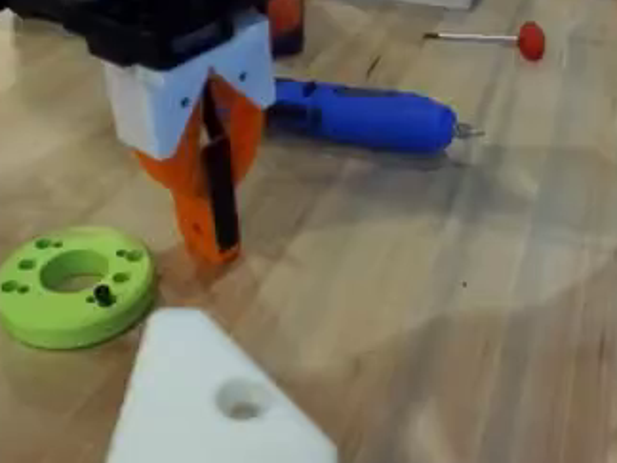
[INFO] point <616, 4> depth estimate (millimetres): 845
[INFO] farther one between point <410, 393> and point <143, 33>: point <410, 393>
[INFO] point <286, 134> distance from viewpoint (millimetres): 573
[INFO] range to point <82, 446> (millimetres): 332
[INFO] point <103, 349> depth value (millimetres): 382
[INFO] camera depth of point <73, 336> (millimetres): 372
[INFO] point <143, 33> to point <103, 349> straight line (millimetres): 174
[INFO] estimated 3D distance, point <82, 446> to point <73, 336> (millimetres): 64
